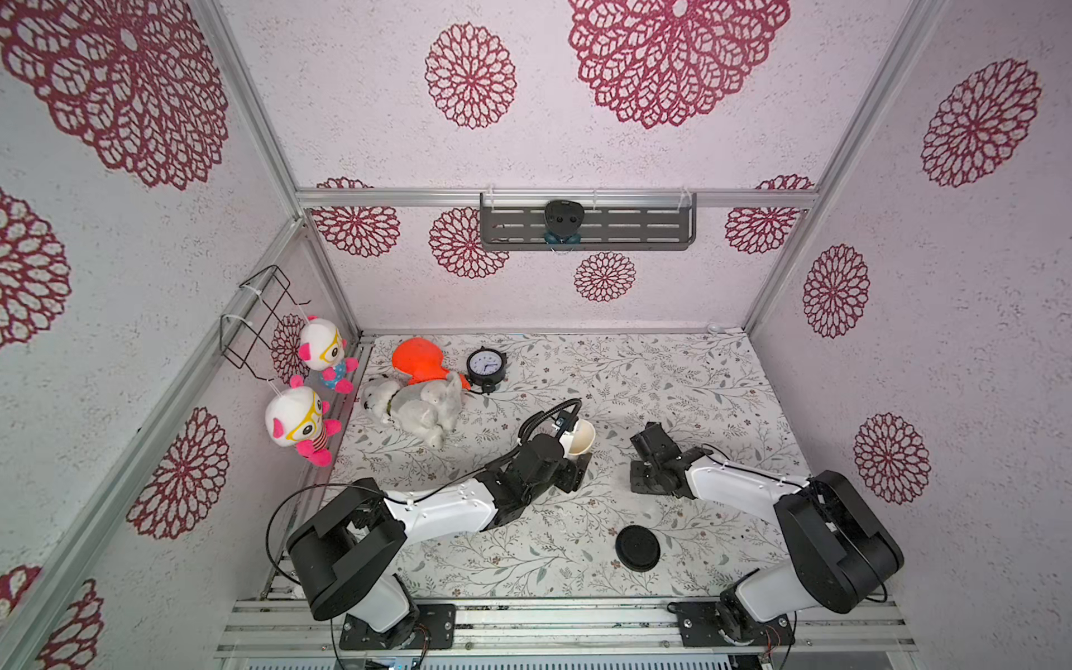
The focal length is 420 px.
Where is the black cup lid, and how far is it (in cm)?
(637, 546), 83.8 cm
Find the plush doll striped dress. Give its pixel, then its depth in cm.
(295, 416), 81.6 cm
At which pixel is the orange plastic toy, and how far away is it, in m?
(421, 358), 1.081 m
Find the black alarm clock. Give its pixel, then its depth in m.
(487, 367), 1.119 m
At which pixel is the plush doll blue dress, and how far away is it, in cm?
(322, 347), 94.0 cm
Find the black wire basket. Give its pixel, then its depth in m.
(250, 335), 0.770 m
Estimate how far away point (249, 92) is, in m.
0.775
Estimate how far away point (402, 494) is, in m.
0.508
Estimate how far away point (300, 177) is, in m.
0.923
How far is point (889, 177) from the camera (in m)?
0.789
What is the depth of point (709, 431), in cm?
102.6
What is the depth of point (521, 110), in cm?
82.3
